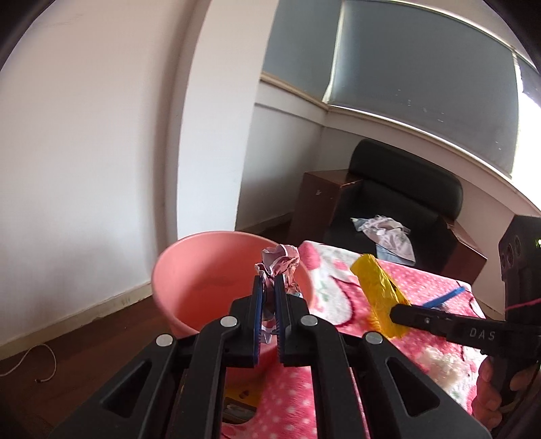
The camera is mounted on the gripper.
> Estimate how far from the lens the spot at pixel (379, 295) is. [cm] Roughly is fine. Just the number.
17
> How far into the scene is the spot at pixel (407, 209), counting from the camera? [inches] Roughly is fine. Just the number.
41
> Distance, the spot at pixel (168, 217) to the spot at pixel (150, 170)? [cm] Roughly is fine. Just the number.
18
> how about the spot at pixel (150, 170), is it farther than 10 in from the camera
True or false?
true
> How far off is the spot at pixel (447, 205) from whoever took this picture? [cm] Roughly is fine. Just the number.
92
